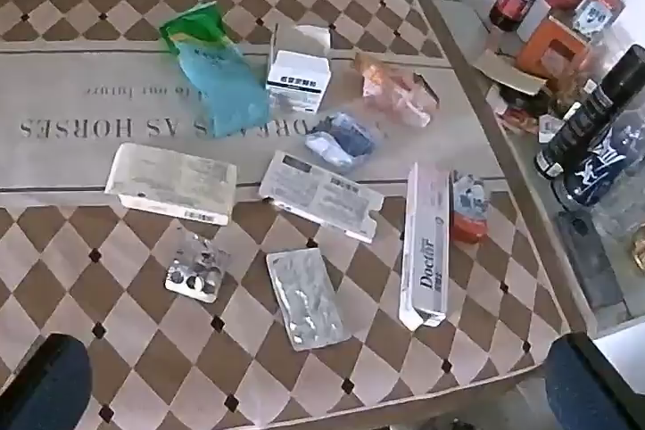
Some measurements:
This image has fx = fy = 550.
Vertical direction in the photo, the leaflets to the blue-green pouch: up.
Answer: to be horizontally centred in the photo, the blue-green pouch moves right.
